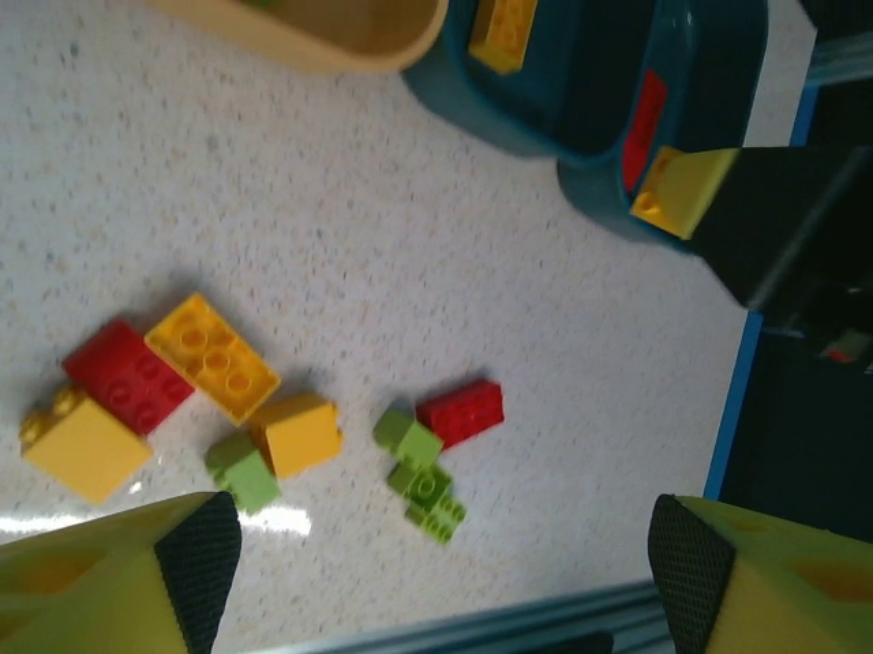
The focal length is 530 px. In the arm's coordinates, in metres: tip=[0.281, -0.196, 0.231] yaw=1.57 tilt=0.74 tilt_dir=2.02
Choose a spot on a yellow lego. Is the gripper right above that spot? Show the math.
Yellow lego: pixel (193, 339)
Where the gripper would land: (172, 341)
Gap right in the image ≈ 0.009 m
Gap up in the image ≈ 0.000 m
Image right, in the arm's axes = (cos(yaw), sin(yaw)) = (cos(1.57), sin(1.57)) = (0.001, 1.000)
Image up, in the arm's axes = (-sin(yaw), cos(yaw)) = (-1.000, 0.001)
Move = gap right × image right + gap up × image up = 0.009 × (0.001, 1.000) + 0.000 × (-1.000, 0.001) = (0.000, 0.009) m
Target = tip + move = (0.281, -0.196) + (0.000, 0.009) = (0.281, -0.187) m
Length of the move = √(0.000² + 0.009²) = 0.009 m
Lined up (within 0.02 m)? 0.009 < 0.02, so yes
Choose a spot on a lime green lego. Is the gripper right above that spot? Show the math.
Lime green lego: pixel (238, 469)
Where the gripper would land: (172, 341)
Gap right in the image ≈ 0.022 m
Gap up in the image ≈ -0.066 m
Image right, in the arm's axes = (cos(yaw), sin(yaw)) = (cos(1.57), sin(1.57)) = (0.001, 1.000)
Image up, in the arm's axes = (-sin(yaw), cos(yaw)) = (-1.000, 0.001)
Move = gap right × image right + gap up × image up = 0.022 × (0.001, 1.000) + (-0.066) × (-1.000, 0.001) = (0.066, 0.022) m
Target = tip + move = (0.281, -0.196) + (0.066, 0.022) = (0.347, -0.174) m
Length of the move = √(0.066² + 0.022²) = 0.070 m
Lined up (within 0.02 m)? 0.070 ≥ 0.02, so no
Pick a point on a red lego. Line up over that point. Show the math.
Red lego: pixel (126, 378)
Where the gripper would land: (172, 341)
Gap right in the image ≈ -0.021 m
Gap up in the image ≈ -0.014 m
Image right, in the arm's axes = (cos(yaw), sin(yaw)) = (cos(1.57), sin(1.57)) = (0.001, 1.000)
Image up, in the arm's axes = (-sin(yaw), cos(yaw)) = (-1.000, 0.001)
Move = gap right × image right + gap up × image up = -0.021 × (0.001, 1.000) + (-0.014) × (-1.000, 0.001) = (0.014, -0.021) m
Target = tip + move = (0.281, -0.196) + (0.014, -0.021) = (0.295, -0.217) m
Length of the move = √(0.014² + (-0.021)²) = 0.025 m
Lined up to begin with (within 0.02 m)? 0.025 ≥ 0.02, so no
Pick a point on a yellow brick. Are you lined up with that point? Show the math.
Yellow brick: pixel (295, 432)
Where the gripper would land: (172, 341)
Gap right in the image ≈ 0.052 m
Gap up in the image ≈ -0.054 m
Image right, in the arm's axes = (cos(yaw), sin(yaw)) = (cos(1.57), sin(1.57)) = (0.001, 1.000)
Image up, in the arm's axes = (-sin(yaw), cos(yaw)) = (-1.000, 0.001)
Move = gap right × image right + gap up × image up = 0.052 × (0.001, 1.000) + (-0.054) × (-1.000, 0.001) = (0.054, 0.052) m
Target = tip + move = (0.281, -0.196) + (0.054, 0.052) = (0.335, -0.144) m
Length of the move = √(0.054² + 0.052²) = 0.075 m
Lined up (within 0.02 m)? 0.075 ≥ 0.02, so no
